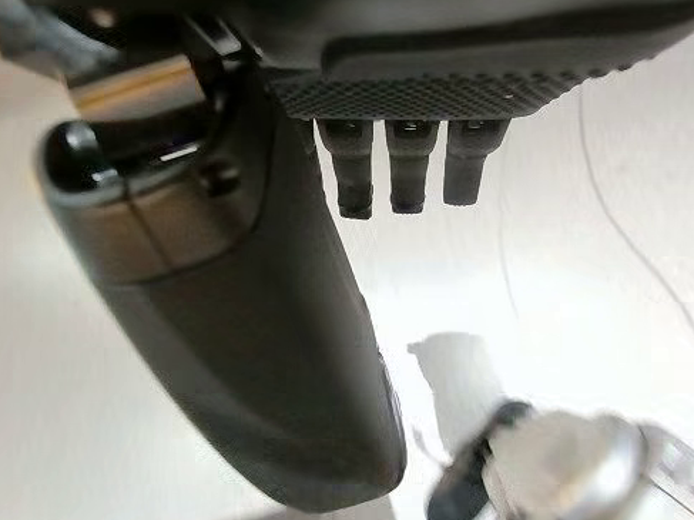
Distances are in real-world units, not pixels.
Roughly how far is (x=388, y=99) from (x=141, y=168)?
3.8 cm

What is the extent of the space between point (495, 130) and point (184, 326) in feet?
0.31

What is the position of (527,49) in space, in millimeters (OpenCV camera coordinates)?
(23, -27, 56)

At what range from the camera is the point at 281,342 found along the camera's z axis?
0.07 m

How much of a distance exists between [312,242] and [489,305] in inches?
22.44

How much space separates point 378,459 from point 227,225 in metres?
0.06

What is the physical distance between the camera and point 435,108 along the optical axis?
74 mm

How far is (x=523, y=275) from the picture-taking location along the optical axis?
59.7cm

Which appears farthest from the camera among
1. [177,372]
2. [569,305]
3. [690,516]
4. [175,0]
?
[569,305]

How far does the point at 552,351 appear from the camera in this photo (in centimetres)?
55.7

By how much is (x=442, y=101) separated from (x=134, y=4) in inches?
1.78

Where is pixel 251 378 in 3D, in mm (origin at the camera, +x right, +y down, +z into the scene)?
(-15, 19, 68)

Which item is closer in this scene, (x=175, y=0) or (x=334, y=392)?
(x=175, y=0)

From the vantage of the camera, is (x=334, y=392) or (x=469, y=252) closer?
(x=334, y=392)

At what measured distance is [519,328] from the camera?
0.57m

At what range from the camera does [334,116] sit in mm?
77

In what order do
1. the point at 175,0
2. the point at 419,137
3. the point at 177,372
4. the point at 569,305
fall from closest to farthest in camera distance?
1. the point at 175,0
2. the point at 177,372
3. the point at 419,137
4. the point at 569,305

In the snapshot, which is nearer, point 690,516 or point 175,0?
point 175,0

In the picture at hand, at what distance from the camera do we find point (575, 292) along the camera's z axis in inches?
22.80

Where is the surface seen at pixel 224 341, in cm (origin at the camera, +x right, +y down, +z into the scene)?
(-1.7, 1.2, 6.2)

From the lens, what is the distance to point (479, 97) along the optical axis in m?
0.07

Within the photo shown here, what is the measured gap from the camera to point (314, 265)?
0.06 meters
